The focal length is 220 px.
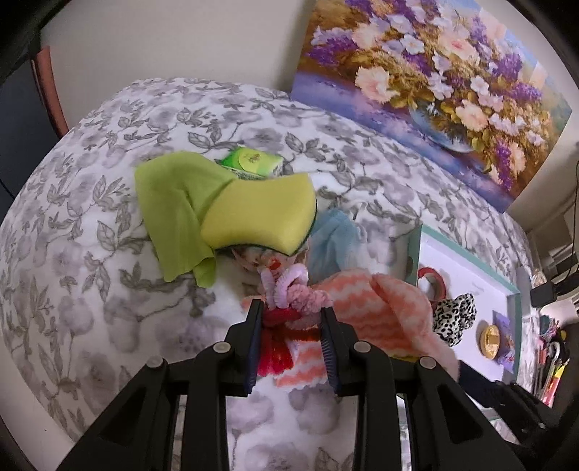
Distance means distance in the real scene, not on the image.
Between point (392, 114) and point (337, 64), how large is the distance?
0.14m

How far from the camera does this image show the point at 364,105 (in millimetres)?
348

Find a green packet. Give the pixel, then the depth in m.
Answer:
(253, 163), 0.246 m

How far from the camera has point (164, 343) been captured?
17.1cm

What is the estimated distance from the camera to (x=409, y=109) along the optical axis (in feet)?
1.04

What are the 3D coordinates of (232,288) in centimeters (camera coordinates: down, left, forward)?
(3.8, 5.4, 20.7)

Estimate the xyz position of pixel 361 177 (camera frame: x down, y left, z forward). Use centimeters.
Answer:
(-10.4, -10.6, 29.9)

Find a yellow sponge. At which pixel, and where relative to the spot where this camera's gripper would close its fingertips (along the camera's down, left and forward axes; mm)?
(261, 217), offset (-60, 22, 46)

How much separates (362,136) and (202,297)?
0.37 meters

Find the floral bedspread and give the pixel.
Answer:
(90, 253)

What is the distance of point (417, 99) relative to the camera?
0.966 feet

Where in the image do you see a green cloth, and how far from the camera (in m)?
(173, 202), 0.218 m

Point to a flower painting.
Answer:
(434, 79)

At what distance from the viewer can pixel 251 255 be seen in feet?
0.66

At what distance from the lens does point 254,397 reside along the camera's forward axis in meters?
0.17

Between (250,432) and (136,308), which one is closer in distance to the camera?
(250,432)

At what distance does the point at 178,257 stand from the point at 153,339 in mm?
85

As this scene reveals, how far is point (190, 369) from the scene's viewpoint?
71 millimetres

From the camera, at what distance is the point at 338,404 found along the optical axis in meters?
0.17

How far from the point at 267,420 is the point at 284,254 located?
0.498 ft

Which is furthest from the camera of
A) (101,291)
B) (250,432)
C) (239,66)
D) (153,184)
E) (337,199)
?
(239,66)

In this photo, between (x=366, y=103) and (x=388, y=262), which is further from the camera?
(x=366, y=103)

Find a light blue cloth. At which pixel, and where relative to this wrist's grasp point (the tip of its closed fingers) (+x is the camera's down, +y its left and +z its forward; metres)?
[333, 242], offset (-0.041, -0.044, 0.086)
